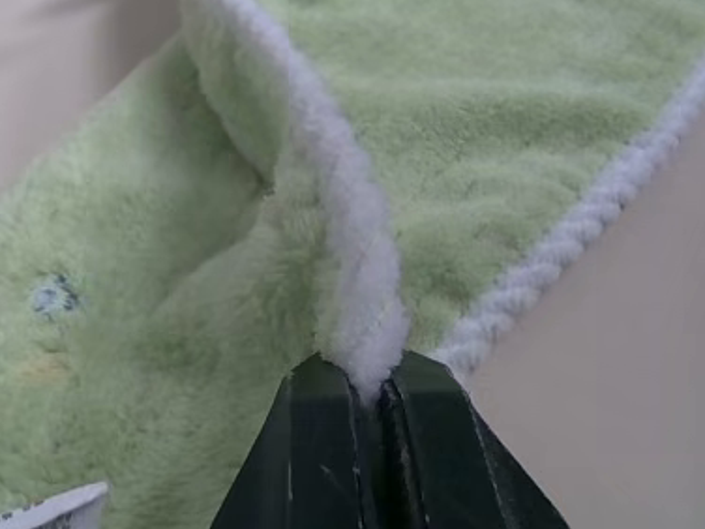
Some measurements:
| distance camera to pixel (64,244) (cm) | 15.5 |
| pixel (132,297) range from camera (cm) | 14.4 |
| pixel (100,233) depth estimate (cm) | 15.8 |
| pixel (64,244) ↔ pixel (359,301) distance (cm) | 9.1 |
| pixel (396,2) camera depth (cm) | 24.4 |
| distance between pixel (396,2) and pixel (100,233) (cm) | 13.4 |
